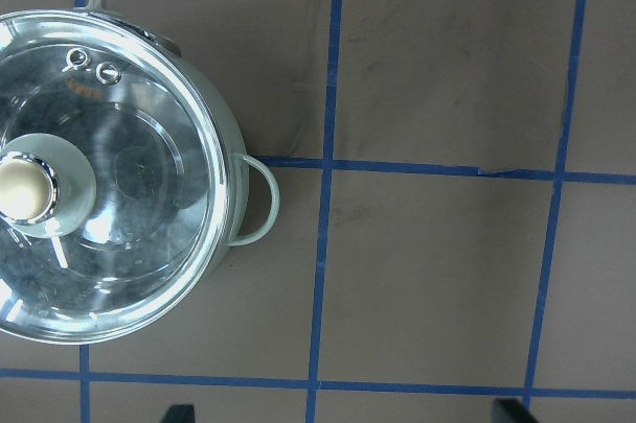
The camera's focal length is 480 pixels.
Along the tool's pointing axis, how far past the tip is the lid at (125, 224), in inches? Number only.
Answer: 9
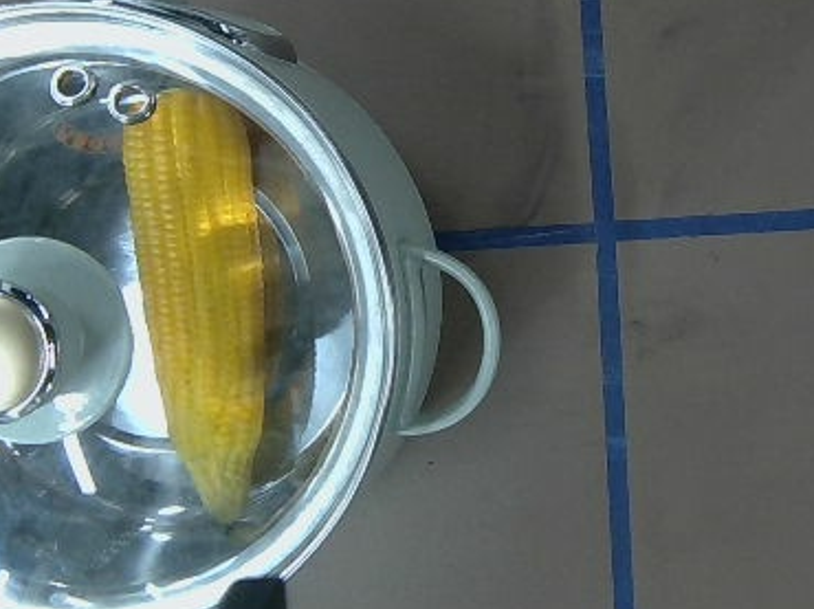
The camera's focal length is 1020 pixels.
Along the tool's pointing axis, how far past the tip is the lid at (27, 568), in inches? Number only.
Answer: 9
